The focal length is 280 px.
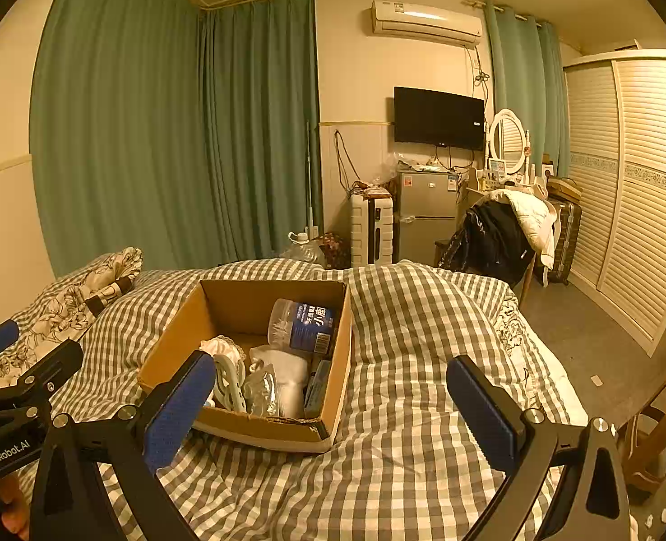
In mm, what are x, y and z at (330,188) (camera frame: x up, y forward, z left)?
(637, 2100, 22)

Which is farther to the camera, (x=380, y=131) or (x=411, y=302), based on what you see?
(x=380, y=131)

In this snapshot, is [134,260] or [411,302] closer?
[411,302]

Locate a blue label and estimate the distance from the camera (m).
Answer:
(302, 324), 0.328 m

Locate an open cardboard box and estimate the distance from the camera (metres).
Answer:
(170,344), 0.304 metres

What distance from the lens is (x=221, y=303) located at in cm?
39.9

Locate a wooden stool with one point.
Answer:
(661, 427)

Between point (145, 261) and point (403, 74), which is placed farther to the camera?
point (403, 74)

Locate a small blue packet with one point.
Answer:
[318,386]

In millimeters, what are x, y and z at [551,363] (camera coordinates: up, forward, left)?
(-176, 386, -417)

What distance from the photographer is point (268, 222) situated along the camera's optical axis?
224.4 cm

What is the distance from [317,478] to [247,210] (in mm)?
2225

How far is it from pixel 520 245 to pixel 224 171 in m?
2.120

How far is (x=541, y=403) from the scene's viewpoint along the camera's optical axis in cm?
28.7

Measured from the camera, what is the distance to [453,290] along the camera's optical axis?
1.245 ft

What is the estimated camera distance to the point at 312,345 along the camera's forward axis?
326 millimetres

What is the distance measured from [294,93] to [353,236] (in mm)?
1232

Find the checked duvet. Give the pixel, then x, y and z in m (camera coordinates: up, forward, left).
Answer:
(423,331), at (-0.080, 0.348, -0.119)

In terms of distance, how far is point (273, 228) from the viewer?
2250 millimetres

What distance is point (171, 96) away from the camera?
135.6 centimetres

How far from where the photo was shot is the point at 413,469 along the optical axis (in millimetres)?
190

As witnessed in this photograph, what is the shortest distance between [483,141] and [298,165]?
1492 mm
